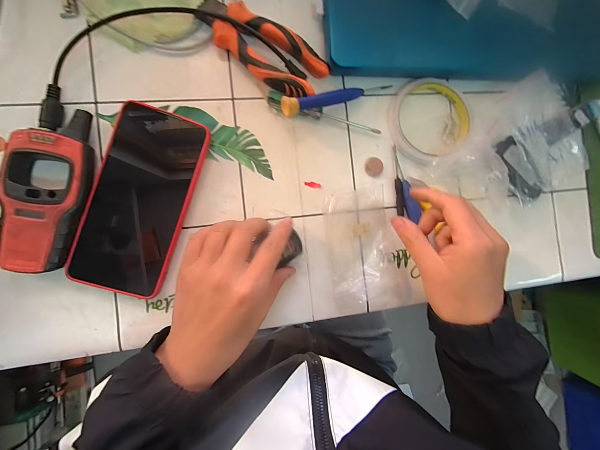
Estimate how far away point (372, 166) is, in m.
0.264
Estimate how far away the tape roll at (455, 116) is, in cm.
26.7
